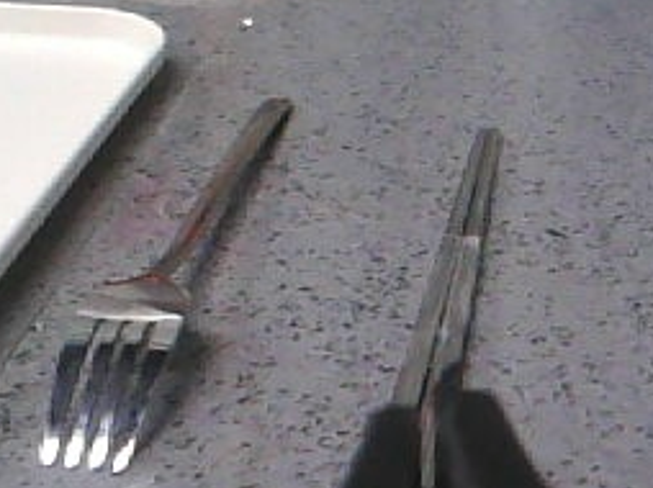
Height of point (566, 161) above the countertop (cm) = 0.0
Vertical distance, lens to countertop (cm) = 16.5
